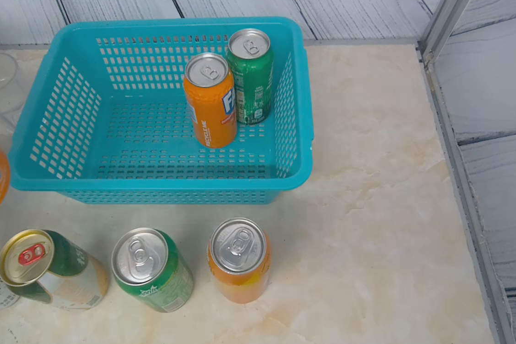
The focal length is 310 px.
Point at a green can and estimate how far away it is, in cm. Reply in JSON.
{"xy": [152, 273], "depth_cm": 28.1}
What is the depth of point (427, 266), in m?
0.388
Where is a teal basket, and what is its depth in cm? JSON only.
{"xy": [106, 144], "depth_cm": 48.1}
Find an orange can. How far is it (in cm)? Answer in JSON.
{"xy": [207, 72], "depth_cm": 36.9}
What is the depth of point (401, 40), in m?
0.552
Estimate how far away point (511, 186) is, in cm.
40.7
